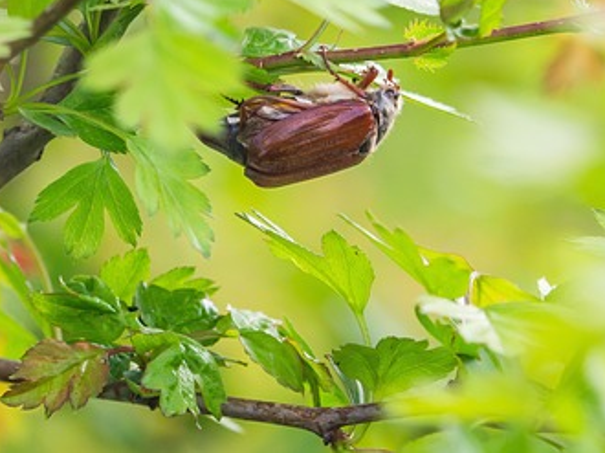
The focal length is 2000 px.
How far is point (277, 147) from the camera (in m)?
0.265
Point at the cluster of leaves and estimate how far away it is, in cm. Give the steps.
Pixel: (195, 327)
Endpoints: (26, 353), (521, 301)
Apparent span = sqrt((521 - 26)**2 + (353 - 301)**2) = 498 px
Physical span ~ 6.6 cm
Depth = focal length * physical span / apparent span = 2000 * 6.6 / 498 = 26.5 cm
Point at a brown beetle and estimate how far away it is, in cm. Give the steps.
Pixel: (308, 129)
Endpoints: (211, 147), (402, 103)
Apparent span = sqrt((402 - 211)**2 + (147 - 103)**2) = 196 px
Physical span ~ 2.6 cm
Depth = focal length * physical span / apparent span = 2000 * 2.6 / 196 = 26.5 cm
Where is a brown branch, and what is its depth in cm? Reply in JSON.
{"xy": [116, 389], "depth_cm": 27.1}
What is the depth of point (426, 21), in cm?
25.8
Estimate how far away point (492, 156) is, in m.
0.190
